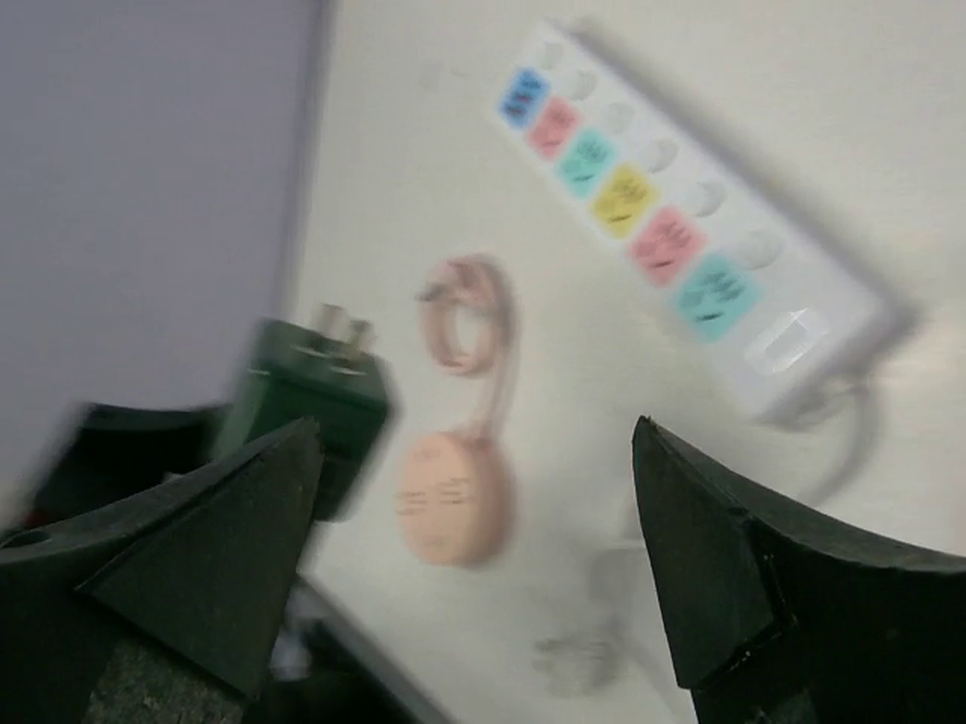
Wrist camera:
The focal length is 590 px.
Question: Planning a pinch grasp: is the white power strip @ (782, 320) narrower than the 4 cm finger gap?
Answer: no

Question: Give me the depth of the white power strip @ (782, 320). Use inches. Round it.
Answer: 10 in

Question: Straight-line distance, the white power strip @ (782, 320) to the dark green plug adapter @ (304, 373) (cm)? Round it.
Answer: 21 cm

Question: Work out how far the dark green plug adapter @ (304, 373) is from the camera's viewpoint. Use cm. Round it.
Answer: 21 cm

